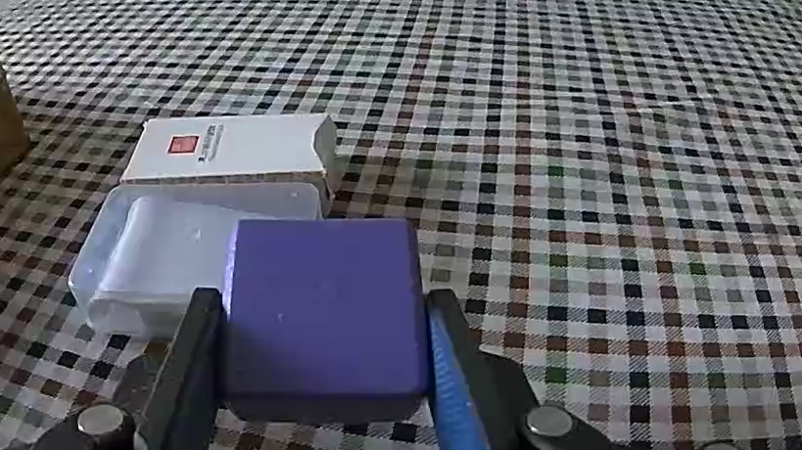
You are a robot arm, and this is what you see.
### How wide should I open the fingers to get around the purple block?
37 mm.

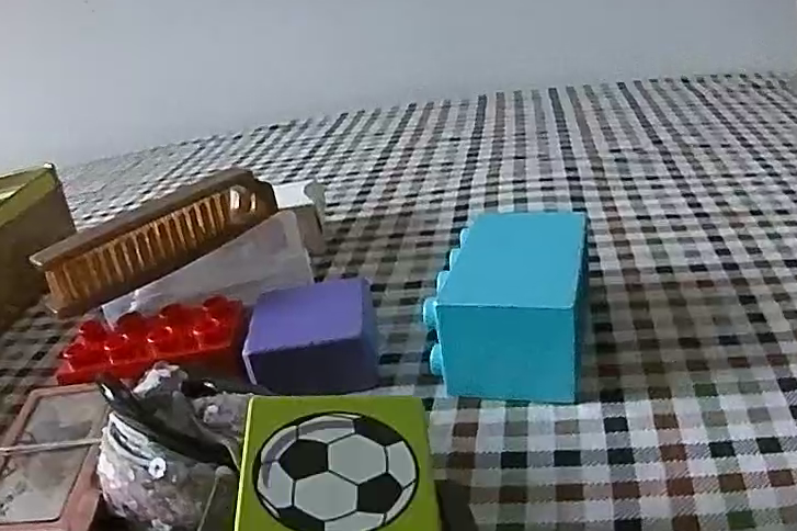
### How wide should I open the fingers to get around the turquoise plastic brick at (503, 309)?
42 mm.

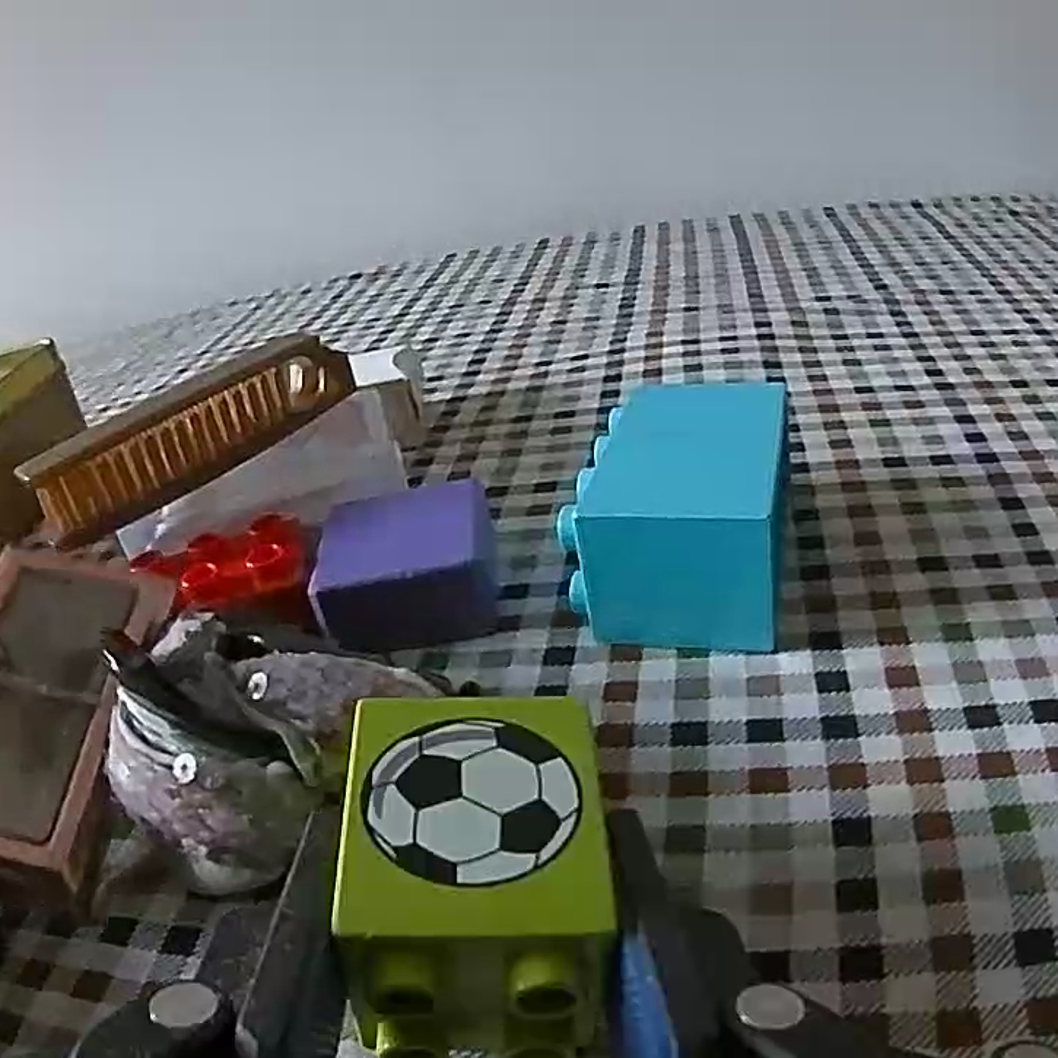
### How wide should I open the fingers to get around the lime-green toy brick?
30 mm.

